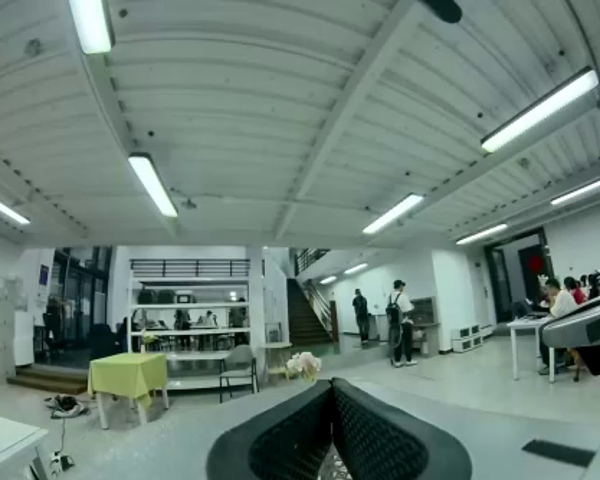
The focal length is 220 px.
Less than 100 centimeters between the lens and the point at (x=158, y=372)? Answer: Nope.
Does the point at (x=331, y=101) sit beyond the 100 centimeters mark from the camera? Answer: Yep.
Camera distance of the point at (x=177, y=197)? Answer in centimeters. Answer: Its depth is about 288.0 centimeters.
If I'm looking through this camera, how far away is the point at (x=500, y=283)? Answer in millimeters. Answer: Looks like 4405 millimeters.
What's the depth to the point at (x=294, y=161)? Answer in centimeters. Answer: I'd say 247.7 centimeters.
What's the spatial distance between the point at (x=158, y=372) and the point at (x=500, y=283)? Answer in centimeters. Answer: ~750.3 centimeters
